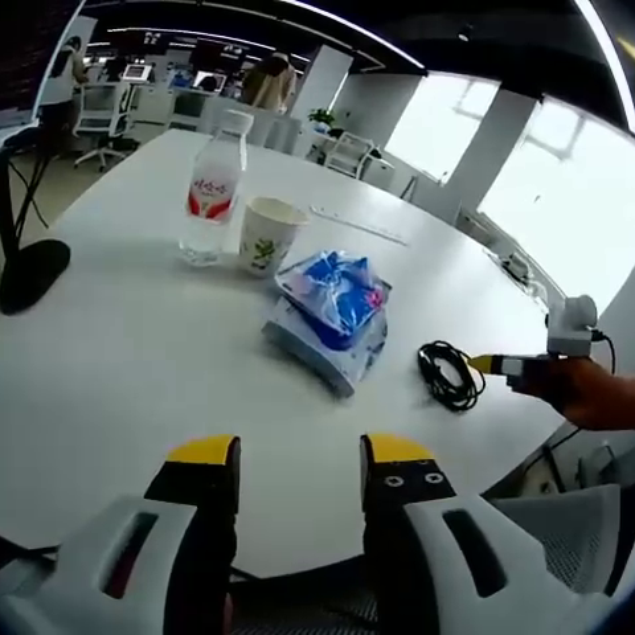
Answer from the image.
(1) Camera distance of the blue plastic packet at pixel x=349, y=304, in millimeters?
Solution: 332 millimeters from the camera.
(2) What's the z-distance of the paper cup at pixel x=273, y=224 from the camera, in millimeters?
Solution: It's about 278 millimeters away.
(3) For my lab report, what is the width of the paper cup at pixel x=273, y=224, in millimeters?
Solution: I'd say 58 millimeters.
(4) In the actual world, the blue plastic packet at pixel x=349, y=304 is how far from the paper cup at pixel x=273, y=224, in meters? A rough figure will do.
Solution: Around 0.13 meters, point to point.
